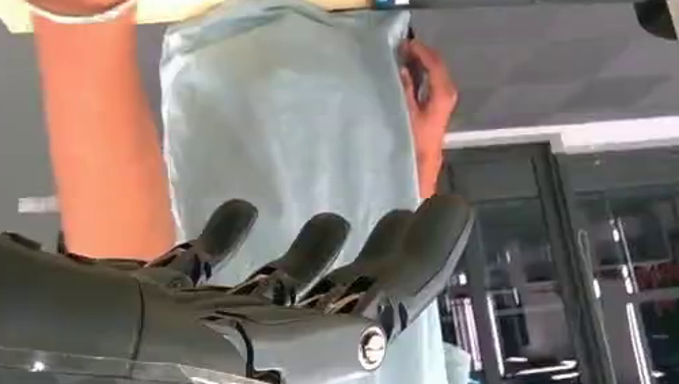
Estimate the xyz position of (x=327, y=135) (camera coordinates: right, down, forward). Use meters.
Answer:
(-0.014, -0.065, 0.665)

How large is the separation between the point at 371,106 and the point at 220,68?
0.179 meters

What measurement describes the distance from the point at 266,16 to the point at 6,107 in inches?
28.59

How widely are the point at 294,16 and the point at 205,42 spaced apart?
4.26 inches

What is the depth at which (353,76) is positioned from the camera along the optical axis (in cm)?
68.2

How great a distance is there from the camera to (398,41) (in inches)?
28.49

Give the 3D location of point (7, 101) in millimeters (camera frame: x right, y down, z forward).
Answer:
(-658, -180, 1130)

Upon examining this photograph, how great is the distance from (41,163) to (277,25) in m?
0.660

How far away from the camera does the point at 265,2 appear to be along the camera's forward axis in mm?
666

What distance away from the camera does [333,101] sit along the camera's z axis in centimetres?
67.1

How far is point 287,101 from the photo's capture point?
2.155 ft

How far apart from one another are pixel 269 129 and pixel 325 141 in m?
0.064

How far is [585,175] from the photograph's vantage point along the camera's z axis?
4448mm

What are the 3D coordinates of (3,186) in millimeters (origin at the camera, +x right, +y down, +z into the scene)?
(-627, -10, 1074)

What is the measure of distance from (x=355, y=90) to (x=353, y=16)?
103 mm

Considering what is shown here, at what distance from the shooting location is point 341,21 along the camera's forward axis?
0.704 metres

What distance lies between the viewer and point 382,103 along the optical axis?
0.685 metres

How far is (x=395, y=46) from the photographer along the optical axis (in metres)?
0.720
